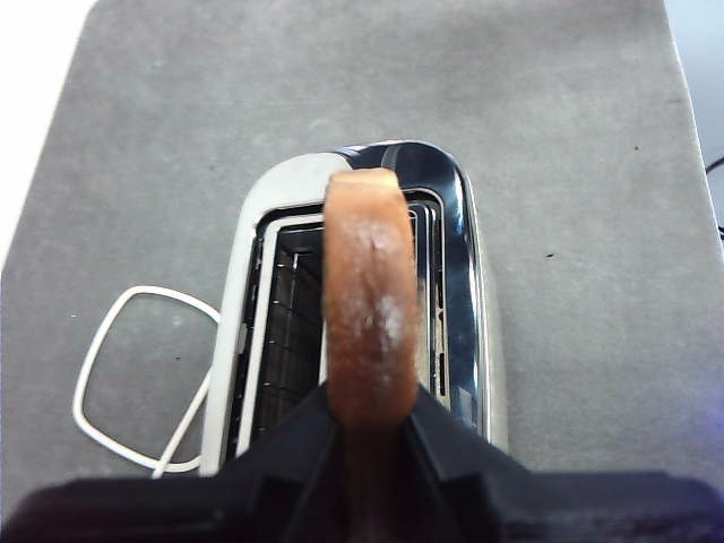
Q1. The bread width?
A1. 1.7cm

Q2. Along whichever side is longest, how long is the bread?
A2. 5.4cm

